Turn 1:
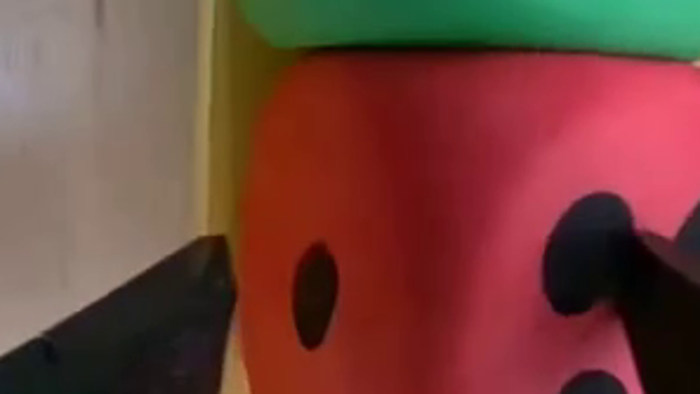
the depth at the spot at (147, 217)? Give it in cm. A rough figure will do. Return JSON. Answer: {"answer_cm": 17}
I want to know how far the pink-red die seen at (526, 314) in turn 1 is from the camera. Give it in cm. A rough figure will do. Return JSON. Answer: {"answer_cm": 9}
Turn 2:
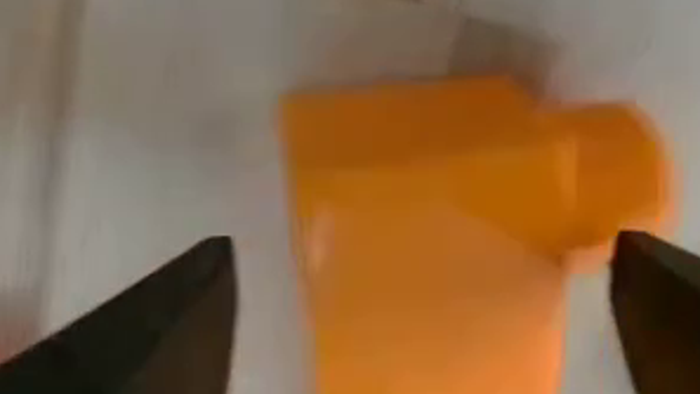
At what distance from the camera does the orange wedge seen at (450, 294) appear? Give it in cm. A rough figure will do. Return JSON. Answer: {"answer_cm": 11}
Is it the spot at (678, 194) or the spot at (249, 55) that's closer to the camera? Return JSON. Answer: {"answer": "spot at (249, 55)"}
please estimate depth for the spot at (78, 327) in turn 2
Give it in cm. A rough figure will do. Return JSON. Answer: {"answer_cm": 8}
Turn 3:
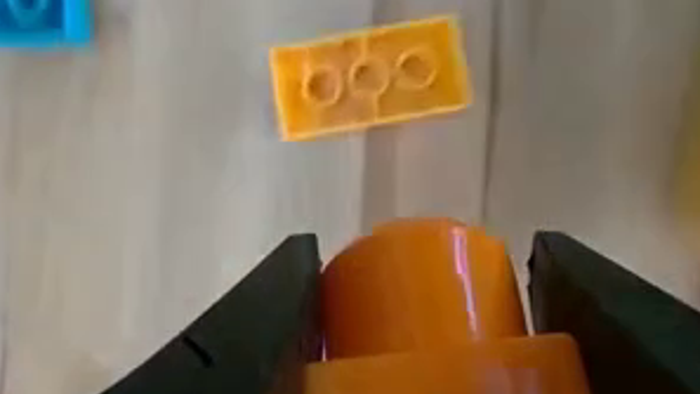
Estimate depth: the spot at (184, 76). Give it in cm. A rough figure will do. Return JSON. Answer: {"answer_cm": 28}
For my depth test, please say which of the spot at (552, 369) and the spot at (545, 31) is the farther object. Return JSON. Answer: {"answer": "spot at (545, 31)"}
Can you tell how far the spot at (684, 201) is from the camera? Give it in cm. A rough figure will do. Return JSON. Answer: {"answer_cm": 26}
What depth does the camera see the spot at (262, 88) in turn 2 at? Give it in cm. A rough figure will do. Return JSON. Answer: {"answer_cm": 13}
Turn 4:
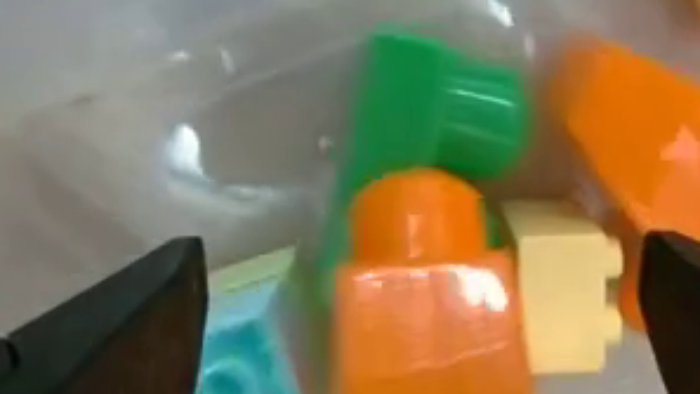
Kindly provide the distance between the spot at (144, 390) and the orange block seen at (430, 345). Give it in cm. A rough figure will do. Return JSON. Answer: {"answer_cm": 7}
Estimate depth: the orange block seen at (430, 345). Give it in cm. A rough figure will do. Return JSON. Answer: {"answer_cm": 15}
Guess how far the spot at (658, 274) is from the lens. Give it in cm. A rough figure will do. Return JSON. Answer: {"answer_cm": 10}
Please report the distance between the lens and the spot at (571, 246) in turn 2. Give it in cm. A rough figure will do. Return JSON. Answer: {"answer_cm": 11}
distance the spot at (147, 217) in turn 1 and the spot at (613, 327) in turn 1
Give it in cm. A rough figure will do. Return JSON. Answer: {"answer_cm": 11}
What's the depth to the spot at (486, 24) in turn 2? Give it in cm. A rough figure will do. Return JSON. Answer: {"answer_cm": 13}
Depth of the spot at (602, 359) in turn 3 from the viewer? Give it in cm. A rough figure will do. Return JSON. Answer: {"answer_cm": 8}
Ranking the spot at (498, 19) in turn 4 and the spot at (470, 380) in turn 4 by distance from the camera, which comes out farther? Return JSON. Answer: {"answer": "spot at (498, 19) in turn 4"}
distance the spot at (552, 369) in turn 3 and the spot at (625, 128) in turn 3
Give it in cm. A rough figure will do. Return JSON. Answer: {"answer_cm": 21}
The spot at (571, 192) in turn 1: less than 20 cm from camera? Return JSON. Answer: {"answer": true}
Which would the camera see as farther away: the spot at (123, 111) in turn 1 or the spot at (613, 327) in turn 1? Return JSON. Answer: {"answer": "spot at (123, 111) in turn 1"}
